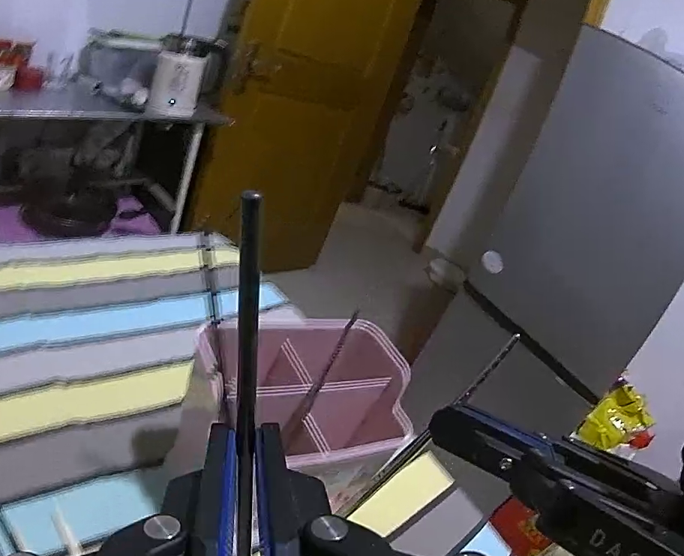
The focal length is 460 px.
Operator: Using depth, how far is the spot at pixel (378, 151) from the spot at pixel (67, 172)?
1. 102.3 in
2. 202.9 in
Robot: 1
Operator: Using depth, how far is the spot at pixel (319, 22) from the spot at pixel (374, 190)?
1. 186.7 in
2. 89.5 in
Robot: 2
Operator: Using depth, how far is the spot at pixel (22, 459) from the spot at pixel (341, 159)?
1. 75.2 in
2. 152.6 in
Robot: 1
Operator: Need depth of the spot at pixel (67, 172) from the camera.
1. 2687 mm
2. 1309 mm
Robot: 2
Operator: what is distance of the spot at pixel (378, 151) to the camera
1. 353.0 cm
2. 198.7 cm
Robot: 1
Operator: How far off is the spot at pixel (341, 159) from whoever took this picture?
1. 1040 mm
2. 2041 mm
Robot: 2
